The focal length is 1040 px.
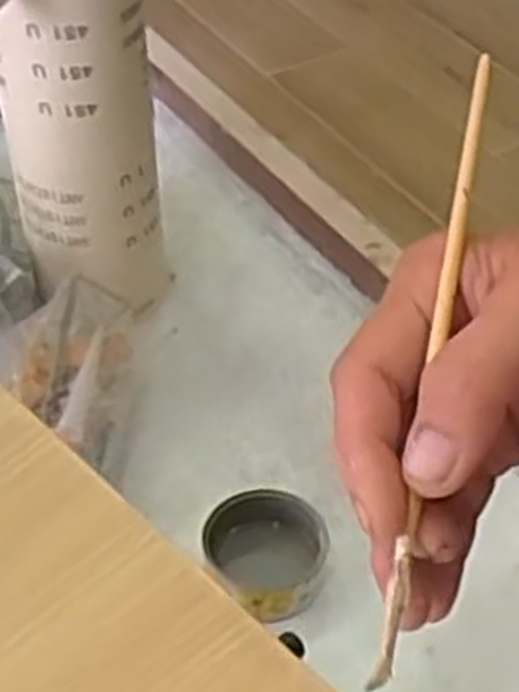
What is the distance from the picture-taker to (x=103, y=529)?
1.065ft

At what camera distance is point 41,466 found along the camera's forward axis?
34.0 cm

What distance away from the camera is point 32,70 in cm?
73.5

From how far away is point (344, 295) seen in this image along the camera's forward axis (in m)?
0.950

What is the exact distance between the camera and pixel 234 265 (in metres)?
0.980

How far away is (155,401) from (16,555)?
1.712ft

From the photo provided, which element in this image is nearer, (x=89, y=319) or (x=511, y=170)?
(x=89, y=319)

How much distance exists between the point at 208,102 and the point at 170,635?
34.23 inches

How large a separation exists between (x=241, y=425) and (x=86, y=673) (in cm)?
54.1

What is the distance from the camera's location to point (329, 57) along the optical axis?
1958mm

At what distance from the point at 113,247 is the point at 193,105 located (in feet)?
1.079

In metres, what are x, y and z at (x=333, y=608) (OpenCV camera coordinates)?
(0.051, 0.183, 0.715)

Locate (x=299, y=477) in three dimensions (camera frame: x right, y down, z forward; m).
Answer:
(0.031, 0.100, 0.782)

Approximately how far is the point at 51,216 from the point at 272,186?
26.9 centimetres

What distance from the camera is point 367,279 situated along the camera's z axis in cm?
95.1

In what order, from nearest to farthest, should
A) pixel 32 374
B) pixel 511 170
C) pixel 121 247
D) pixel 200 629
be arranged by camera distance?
1. pixel 200 629
2. pixel 32 374
3. pixel 121 247
4. pixel 511 170

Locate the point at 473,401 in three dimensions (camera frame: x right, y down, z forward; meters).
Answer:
(0.052, 0.014, 0.250)

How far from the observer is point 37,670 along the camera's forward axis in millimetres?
288

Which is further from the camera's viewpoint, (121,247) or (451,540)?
(121,247)

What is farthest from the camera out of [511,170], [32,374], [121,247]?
[511,170]

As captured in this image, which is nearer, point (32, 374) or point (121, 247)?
point (32, 374)

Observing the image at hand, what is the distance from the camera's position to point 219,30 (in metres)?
2.040

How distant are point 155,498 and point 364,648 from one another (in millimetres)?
193
